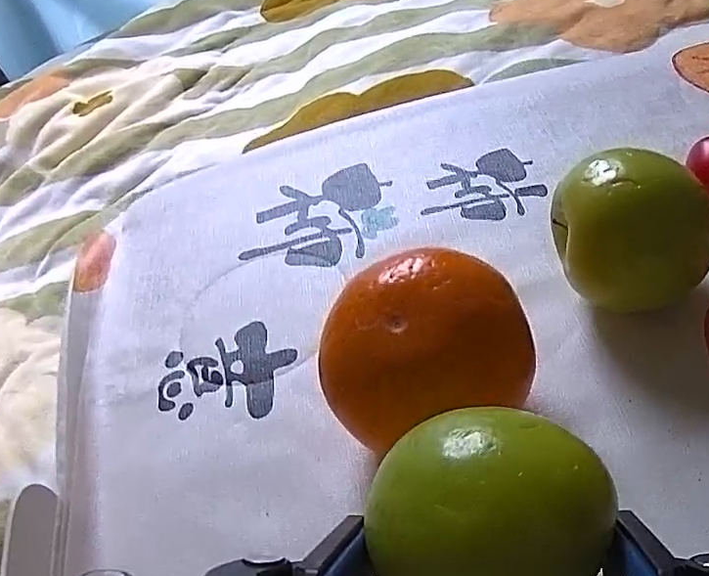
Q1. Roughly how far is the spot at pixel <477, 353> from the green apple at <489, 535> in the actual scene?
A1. 8 cm

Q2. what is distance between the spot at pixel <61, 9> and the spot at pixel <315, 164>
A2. 141 cm

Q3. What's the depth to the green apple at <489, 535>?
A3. 12 cm

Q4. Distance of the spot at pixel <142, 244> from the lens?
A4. 34 cm

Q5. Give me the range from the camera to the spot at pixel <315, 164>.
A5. 35 cm

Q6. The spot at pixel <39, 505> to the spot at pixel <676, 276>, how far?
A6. 21 cm

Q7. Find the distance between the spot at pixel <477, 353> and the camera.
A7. 19 cm

